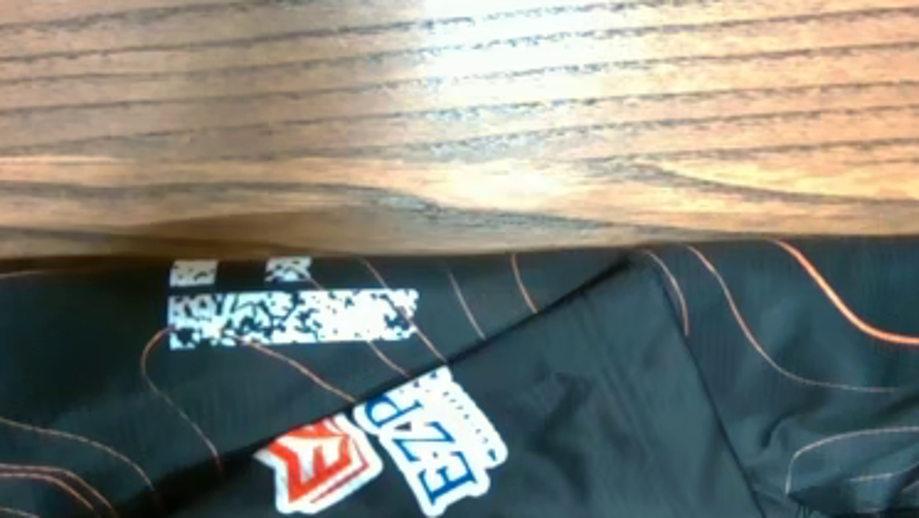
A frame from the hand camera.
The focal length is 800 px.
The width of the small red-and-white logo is 2 cm.
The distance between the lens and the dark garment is 21 cm.
